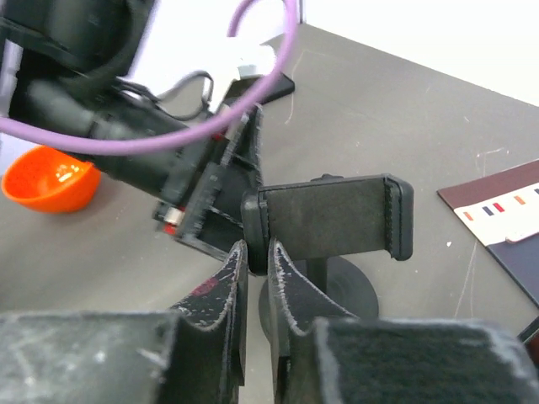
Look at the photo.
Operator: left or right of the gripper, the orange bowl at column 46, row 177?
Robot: Left.
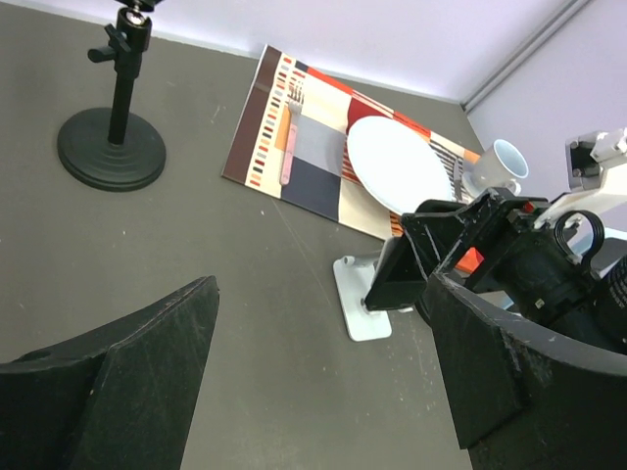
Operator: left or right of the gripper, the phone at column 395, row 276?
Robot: Right.
